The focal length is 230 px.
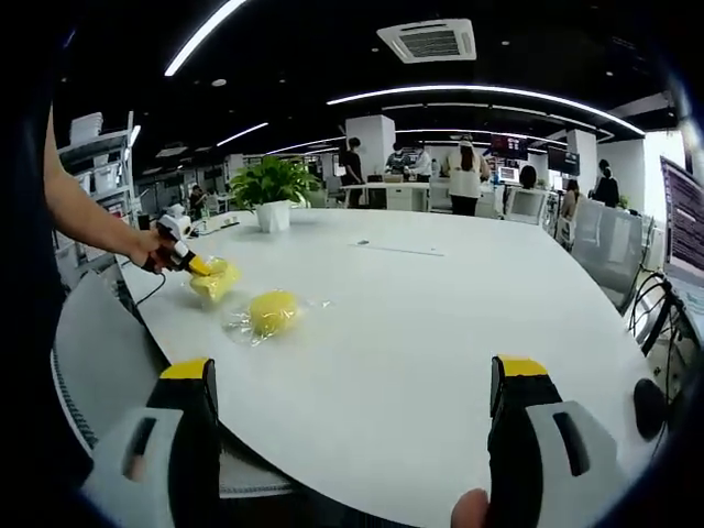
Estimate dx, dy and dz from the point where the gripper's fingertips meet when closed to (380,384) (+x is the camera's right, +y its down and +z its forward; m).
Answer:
(0.018, 0.082, 0.102)

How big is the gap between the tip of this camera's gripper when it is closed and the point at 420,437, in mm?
122

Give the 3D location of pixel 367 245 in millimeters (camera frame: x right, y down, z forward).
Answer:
(43, -44, 701)

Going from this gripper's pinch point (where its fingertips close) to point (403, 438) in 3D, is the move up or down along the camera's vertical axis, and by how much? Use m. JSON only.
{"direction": "down", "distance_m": 0.107}

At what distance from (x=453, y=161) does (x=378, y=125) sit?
3.30m

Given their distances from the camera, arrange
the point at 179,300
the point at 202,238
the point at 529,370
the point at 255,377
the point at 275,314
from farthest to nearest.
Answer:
the point at 202,238 → the point at 179,300 → the point at 275,314 → the point at 255,377 → the point at 529,370

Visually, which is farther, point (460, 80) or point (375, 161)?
point (375, 161)

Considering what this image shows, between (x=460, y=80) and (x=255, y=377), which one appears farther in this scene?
(x=460, y=80)

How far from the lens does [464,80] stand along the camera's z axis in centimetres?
267.7

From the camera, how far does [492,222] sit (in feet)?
3.18

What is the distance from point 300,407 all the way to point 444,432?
146 mm

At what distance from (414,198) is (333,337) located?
3.29m

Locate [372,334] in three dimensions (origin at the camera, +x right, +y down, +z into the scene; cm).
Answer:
(2.6, 10.5, 31.5)

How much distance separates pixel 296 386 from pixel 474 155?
2.83 meters

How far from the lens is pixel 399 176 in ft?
12.26

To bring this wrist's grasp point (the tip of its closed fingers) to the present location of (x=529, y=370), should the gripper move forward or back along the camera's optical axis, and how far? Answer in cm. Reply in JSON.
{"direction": "back", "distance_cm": 5.6}

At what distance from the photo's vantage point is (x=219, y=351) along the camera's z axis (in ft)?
0.91

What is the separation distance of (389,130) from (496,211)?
11.943 ft

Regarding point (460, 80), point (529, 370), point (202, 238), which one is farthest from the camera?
point (460, 80)

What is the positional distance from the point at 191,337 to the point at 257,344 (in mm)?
132

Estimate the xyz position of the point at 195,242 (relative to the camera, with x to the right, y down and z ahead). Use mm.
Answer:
(-776, -87, 943)

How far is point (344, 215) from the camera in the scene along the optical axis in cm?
125.0

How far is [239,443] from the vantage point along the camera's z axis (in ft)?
0.49

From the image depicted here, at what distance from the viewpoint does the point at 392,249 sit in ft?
2.17

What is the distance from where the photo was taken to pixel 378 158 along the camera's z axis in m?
5.16

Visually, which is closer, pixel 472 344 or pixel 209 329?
pixel 472 344

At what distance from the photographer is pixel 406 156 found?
12.887ft
